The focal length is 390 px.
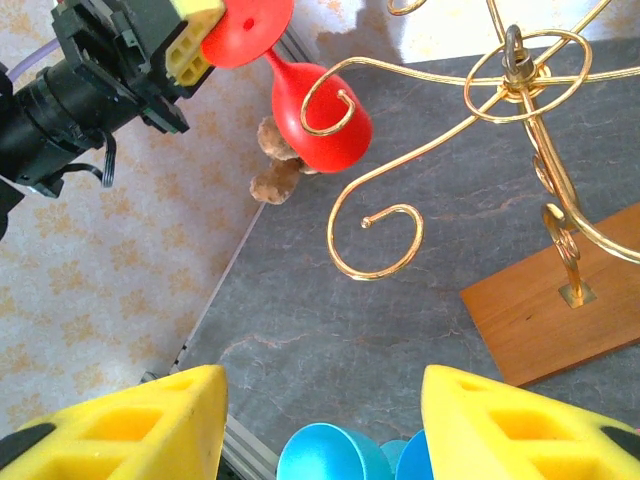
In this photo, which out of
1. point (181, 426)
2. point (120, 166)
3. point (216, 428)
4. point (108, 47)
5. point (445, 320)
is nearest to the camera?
point (181, 426)

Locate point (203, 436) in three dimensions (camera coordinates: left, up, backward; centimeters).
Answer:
(2.4, -4.0, -7.7)

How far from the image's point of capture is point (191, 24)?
265 millimetres

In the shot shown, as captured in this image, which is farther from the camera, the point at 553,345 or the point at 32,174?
the point at 553,345

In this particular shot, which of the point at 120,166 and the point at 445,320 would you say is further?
the point at 120,166

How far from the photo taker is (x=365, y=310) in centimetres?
55.3

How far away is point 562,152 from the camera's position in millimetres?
502

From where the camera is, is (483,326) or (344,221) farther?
(344,221)

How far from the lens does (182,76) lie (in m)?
0.285

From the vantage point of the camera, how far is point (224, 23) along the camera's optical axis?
0.901 feet

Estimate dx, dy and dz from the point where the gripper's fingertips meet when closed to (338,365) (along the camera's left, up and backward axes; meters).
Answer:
(-0.019, -0.142, -0.443)

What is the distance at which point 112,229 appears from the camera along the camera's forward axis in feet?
2.166

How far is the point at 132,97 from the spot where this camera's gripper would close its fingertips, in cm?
26.8

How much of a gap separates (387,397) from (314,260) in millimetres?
251

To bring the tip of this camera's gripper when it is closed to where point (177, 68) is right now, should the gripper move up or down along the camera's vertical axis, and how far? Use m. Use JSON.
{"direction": "up", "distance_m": 0.155}

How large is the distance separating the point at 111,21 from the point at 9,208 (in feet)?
0.496

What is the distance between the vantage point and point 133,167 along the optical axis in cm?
66.6

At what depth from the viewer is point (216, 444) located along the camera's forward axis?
0.086m

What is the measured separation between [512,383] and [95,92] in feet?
1.477

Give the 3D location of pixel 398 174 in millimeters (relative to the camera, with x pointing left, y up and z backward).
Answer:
(-121, 101, -637)

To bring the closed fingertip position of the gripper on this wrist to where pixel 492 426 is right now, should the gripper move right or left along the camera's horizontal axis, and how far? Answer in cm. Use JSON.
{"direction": "right", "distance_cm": 2.7}

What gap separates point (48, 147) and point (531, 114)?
0.314 metres

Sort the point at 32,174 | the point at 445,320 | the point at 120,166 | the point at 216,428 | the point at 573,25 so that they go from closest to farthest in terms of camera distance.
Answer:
the point at 216,428, the point at 32,174, the point at 445,320, the point at 573,25, the point at 120,166

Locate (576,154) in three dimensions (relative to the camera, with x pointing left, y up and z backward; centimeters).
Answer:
(-32.0, 10.4, -49.1)

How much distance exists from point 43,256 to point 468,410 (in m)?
0.696

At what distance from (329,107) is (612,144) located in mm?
376

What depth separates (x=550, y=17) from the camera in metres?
0.556
